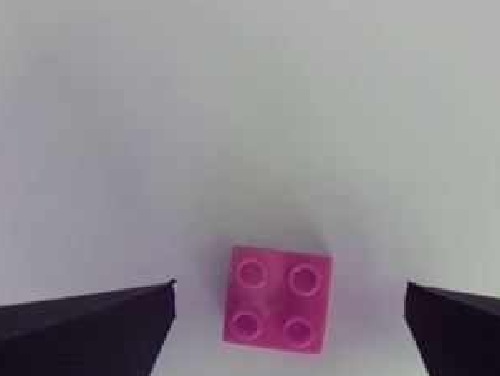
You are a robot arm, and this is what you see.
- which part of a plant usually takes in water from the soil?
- the roots
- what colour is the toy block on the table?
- the toy block is pink.
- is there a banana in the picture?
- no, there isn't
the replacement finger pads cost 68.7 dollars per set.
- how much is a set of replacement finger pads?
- 68.7 dollars
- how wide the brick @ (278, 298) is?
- 3.2 cm.
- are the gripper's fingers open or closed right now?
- they're open
